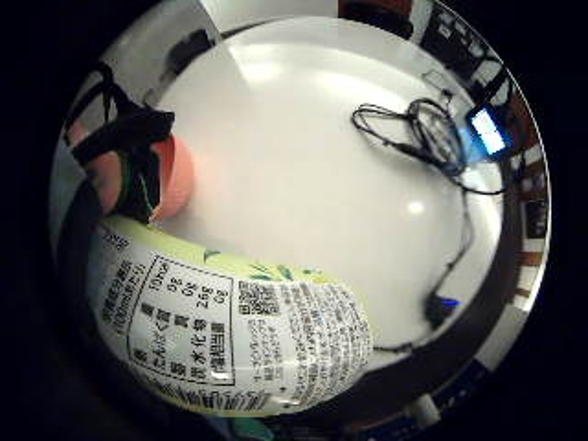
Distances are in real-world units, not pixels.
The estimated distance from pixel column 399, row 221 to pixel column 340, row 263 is 4.4 in.
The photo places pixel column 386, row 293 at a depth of 6.8 in.
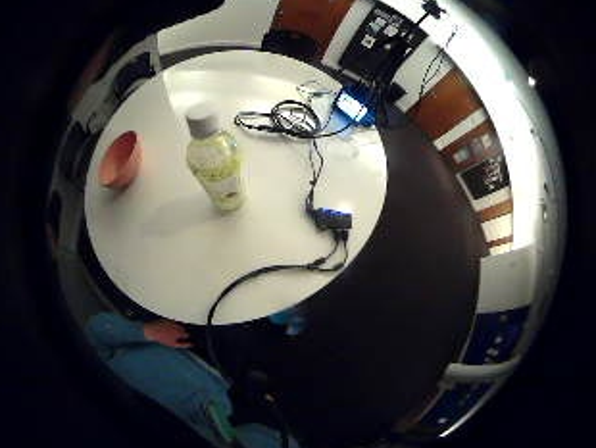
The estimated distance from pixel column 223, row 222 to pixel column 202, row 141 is 7.4 in.
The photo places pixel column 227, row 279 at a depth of 9.8 in.
